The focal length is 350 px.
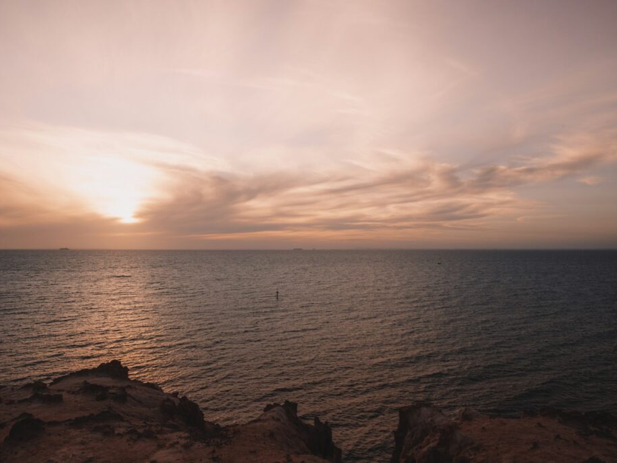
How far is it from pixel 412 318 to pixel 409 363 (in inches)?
958

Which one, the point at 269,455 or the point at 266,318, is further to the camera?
the point at 266,318

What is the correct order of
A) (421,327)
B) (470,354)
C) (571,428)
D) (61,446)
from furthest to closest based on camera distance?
1. (421,327)
2. (470,354)
3. (571,428)
4. (61,446)

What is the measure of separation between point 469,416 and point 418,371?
725 inches

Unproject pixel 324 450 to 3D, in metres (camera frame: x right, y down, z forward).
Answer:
(1.10, 15.36, 24.44)

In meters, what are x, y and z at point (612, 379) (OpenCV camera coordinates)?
(32.86, 16.13, 38.87)

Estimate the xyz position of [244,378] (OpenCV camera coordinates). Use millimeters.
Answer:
(-7045, 16223, 38100)

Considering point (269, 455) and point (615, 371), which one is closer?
point (269, 455)

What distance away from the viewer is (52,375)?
3733cm

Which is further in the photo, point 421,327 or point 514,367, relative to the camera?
point 421,327

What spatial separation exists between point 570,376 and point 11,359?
64.9 m

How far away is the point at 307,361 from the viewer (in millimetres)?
43302

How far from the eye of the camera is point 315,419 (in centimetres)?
2508

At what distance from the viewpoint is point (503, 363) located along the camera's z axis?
43.1 meters

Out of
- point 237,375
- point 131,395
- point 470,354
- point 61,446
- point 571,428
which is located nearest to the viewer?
point 61,446

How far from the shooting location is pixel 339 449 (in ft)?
80.1

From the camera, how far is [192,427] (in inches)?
873

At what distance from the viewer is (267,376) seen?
38836 mm

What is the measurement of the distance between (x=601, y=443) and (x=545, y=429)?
237 centimetres

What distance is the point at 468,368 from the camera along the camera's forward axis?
41586mm

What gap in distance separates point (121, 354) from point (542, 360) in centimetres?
5369

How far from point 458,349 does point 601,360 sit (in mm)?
16380

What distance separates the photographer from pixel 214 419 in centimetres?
3007
